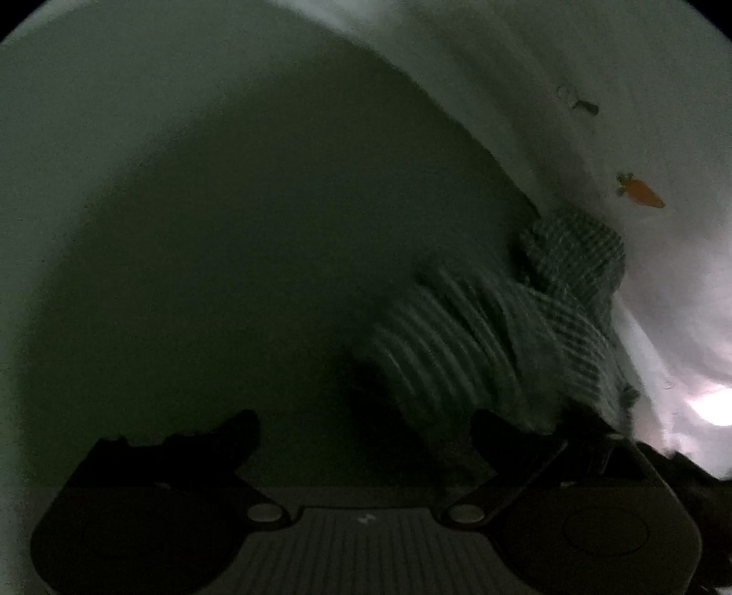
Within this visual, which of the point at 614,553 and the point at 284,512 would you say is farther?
the point at 284,512

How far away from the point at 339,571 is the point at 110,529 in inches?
1.76

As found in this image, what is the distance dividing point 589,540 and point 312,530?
5.2 cm

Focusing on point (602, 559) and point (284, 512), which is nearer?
point (602, 559)

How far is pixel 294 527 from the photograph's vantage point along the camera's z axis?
0.054m

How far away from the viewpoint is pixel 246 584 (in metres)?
0.038

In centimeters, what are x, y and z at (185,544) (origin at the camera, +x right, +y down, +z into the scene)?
(-3.2, 4.0, 4.4)

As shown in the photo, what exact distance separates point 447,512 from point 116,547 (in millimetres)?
65

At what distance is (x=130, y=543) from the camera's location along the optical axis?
0.040 m

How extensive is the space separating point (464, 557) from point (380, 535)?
0.052 ft

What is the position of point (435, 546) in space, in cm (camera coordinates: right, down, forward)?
(1.2, 4.0, 5.0)

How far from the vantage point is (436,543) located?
0.165 ft

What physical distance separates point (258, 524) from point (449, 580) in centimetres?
3.7

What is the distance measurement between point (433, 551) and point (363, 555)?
0.012 metres

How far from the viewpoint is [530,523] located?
5.1 centimetres

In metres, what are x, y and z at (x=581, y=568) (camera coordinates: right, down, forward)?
(0.035, 0.041, 0.036)

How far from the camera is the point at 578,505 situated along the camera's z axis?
0.053m

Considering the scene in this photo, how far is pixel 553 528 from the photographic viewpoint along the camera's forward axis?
0.048 meters

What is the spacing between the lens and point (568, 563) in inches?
1.51

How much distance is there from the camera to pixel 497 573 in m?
0.041
